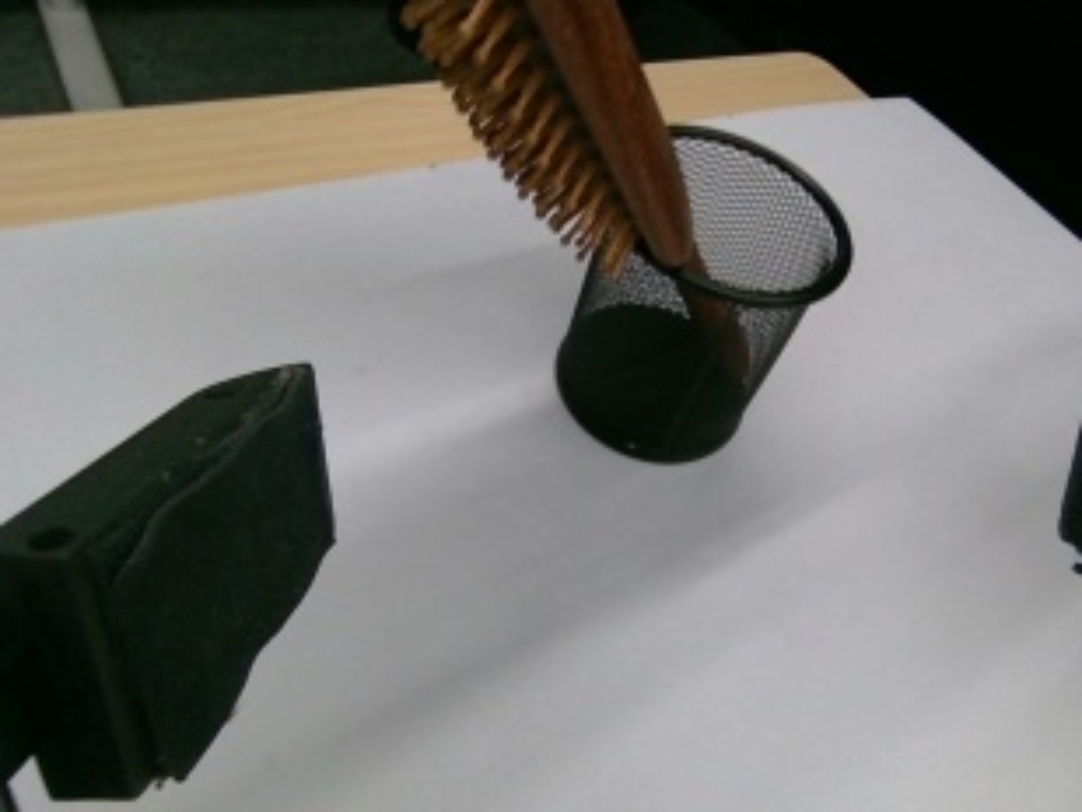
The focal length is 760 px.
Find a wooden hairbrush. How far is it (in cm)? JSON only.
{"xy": [526, 47], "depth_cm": 15.8}
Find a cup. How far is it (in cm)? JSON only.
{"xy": [677, 334], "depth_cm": 25.3}
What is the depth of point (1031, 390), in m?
0.404
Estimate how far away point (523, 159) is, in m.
0.180
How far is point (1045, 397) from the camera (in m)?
0.405
